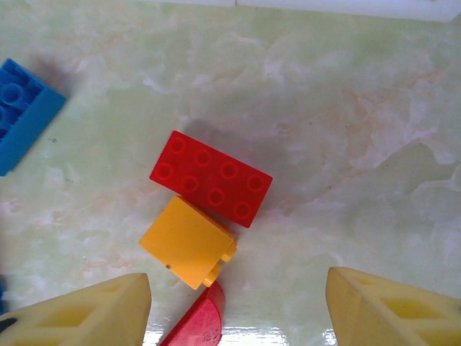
Operator: Hit the blue brick @ (29, 104) sideways toward the farthest side edge of the frame. Which way is that, right or left?
Robot: right
Operator: Which thirds line would the blue brick @ (29, 104) have to cross the centre of the frame to reach: right or left?
Robot: right
